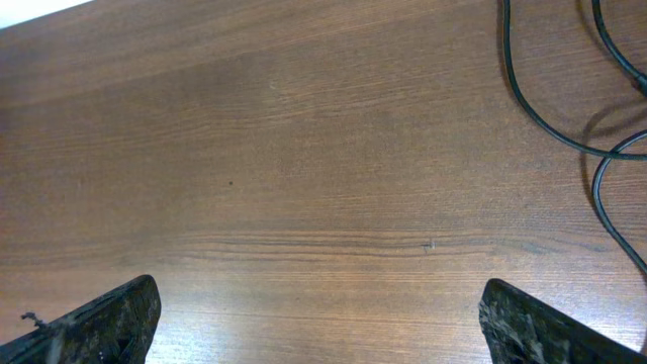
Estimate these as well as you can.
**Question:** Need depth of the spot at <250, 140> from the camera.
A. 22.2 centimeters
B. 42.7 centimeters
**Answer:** B

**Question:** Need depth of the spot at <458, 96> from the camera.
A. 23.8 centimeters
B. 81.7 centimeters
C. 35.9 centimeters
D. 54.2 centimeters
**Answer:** C

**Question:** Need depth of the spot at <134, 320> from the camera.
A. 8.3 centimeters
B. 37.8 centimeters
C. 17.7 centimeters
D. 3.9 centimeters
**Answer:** A

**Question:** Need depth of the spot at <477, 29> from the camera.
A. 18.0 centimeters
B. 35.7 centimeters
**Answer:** B

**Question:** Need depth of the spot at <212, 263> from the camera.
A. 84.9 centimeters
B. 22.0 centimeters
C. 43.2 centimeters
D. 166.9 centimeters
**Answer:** C

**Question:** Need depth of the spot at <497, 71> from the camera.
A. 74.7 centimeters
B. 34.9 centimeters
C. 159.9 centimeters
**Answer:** B

